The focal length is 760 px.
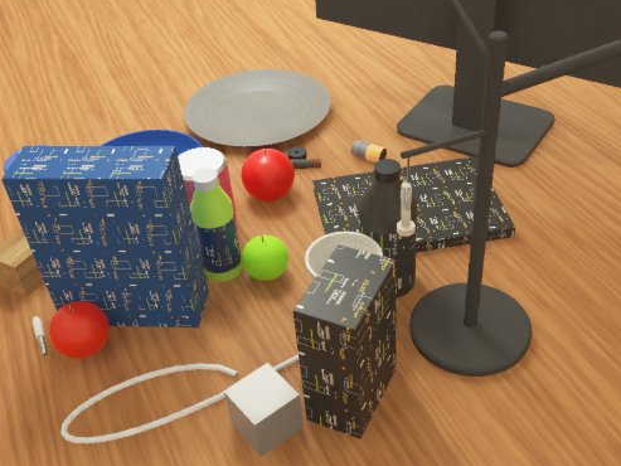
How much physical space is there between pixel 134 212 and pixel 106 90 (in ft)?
2.17

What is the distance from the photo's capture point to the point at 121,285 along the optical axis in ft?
2.94

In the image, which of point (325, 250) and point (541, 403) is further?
point (325, 250)

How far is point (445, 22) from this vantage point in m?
1.15

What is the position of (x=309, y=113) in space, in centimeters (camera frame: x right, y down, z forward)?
(-0.2, -20.0, 127.6)

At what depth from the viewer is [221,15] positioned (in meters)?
1.62

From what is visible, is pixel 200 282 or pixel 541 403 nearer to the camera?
pixel 541 403

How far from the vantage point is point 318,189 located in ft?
3.62

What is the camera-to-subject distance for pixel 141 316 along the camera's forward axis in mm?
930

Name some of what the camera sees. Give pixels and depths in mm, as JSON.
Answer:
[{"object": "box", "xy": [348, 339], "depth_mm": 697}, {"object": "battery", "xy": [368, 151], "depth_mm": 1160}, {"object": "bottle", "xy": [214, 227], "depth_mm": 935}, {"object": "plate", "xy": [257, 107], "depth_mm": 1315}]

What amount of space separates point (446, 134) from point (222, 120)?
0.38m

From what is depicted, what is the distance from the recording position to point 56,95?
140.5 cm

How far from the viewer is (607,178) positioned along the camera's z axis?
3.618 feet

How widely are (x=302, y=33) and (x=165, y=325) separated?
80.4 centimetres

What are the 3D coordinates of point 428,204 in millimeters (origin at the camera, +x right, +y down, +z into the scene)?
(166, -40, 1058)

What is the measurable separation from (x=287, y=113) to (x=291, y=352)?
526mm

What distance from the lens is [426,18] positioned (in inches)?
45.80
